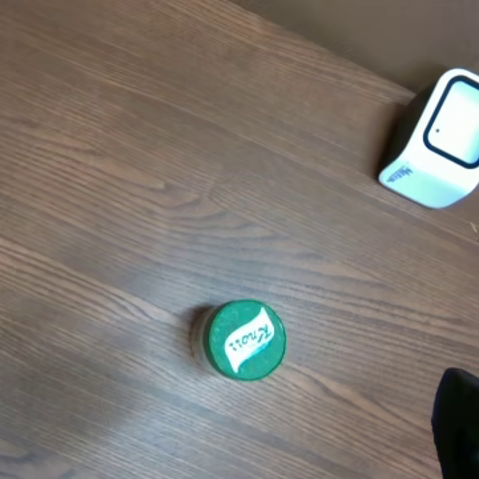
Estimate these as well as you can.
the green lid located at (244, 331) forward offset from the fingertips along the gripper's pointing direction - 210 mm
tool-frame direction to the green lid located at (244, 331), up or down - down
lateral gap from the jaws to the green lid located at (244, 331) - 46 mm to the right
